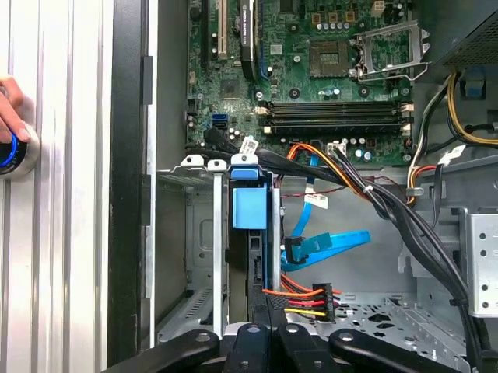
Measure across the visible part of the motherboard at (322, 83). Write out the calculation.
Physical size ≈ 24.2 cm
Opposite edges: (187, 83), (410, 83)
Apparent size = 410 - 187 = 223 px
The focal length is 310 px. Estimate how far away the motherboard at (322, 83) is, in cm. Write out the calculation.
Depth = focal length · physical size / apparent size = 310 · 24.2 / 223 = 33.6 cm
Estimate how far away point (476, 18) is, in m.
0.237
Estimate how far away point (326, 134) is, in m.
0.325
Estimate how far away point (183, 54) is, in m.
0.339
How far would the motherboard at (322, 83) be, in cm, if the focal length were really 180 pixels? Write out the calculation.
Depth = focal length · physical size / apparent size = 180 · 24.2 / 223 = 19.5 cm
